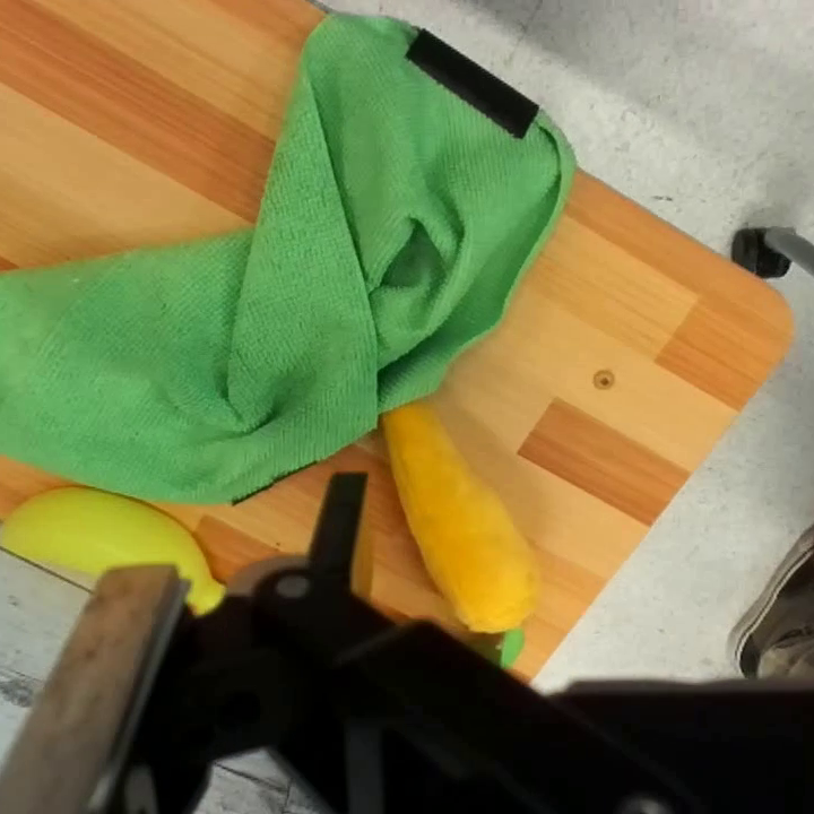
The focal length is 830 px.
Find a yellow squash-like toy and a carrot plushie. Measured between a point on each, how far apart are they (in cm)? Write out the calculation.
Yellow squash-like toy: pixel (103, 533), depth ~ 33.4 cm
Carrot plushie: pixel (460, 520), depth ~ 31.5 cm
Offset across the image ~ 14.4 cm
Depth offset = 33.4 - 31.5 = 1.9 cm
Total distance = sqrt(offset across the image**2 + depth offset**2) = sqrt(14.4**2 + 1.9**2) = 14.5 cm
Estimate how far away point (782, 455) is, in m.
1.053
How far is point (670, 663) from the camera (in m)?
1.195
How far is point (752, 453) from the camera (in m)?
1.055
